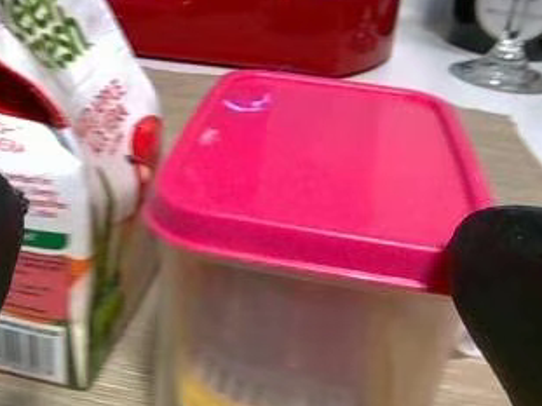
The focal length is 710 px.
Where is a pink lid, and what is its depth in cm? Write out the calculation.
Location: (318, 169)
Endpoints: (173, 150), (489, 203)
Apparent size = √((489 − 173)² + (203 − 150)²) = 320 px
Real size ≈ 5.9 cm
Distance from the camera = focal length × real size / apparent size = 710 × 5.9 / 320 = 13.1 cm
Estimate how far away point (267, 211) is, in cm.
11.8
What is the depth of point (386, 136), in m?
0.152
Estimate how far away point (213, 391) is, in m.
0.130
